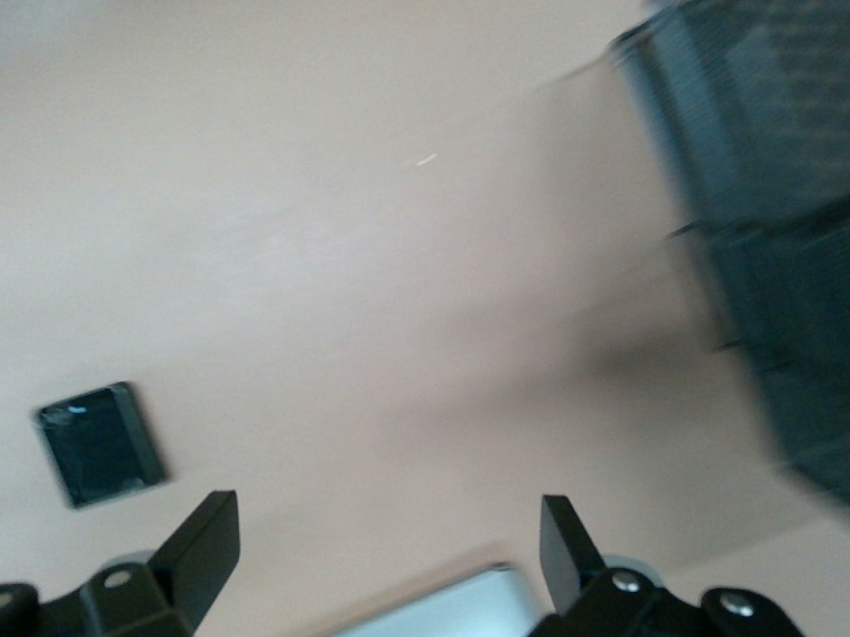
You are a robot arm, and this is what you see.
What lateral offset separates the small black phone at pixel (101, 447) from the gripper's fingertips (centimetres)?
Should be 23.3 cm left.
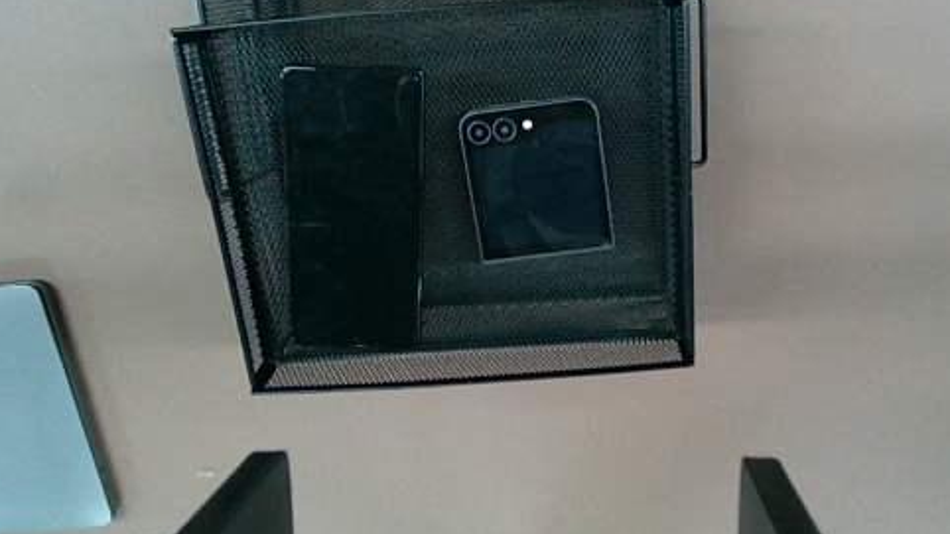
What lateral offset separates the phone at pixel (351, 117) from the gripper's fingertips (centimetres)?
Should be 10.4 cm left.
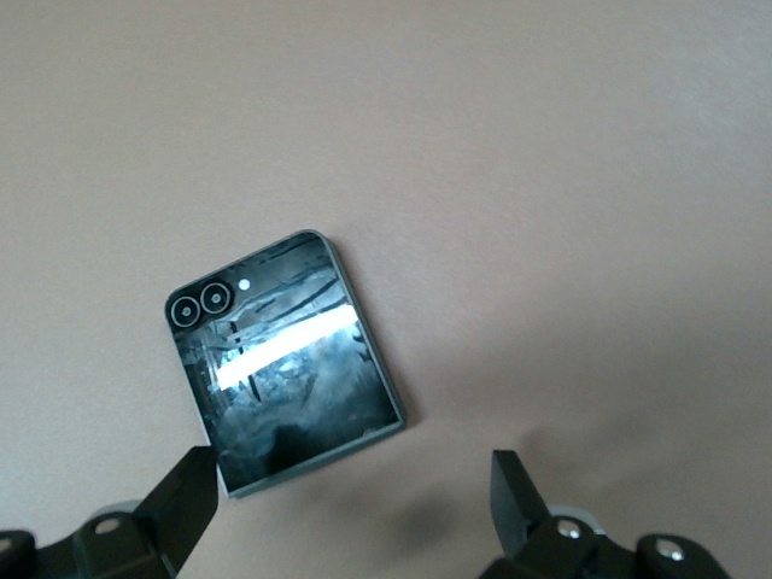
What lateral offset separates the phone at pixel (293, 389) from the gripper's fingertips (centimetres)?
Should be 2.5 cm left.
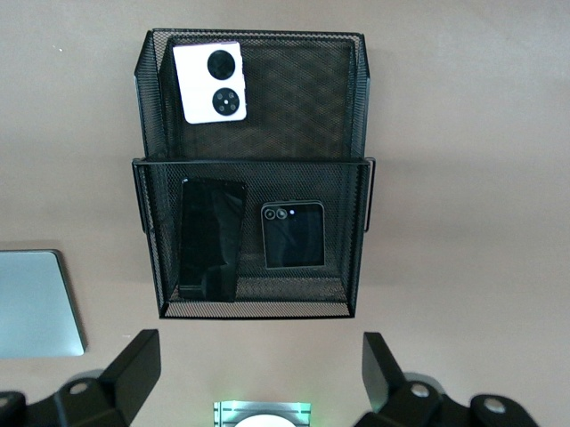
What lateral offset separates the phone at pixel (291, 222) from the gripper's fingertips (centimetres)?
Should be 1.9 cm right.
